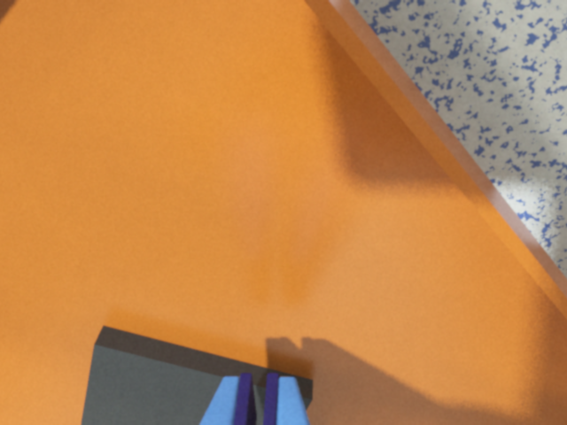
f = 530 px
farther from camera: the tray near [232, 221] or the tile near [163, 382]?
Answer:
The tile
depth from camera for the spot at pixel [378, 45]
(in metres)
Answer:
0.082 m
Checking: how far is the spot at pixel [151, 245] from my camera right now, in metres?
Answer:
0.112 m
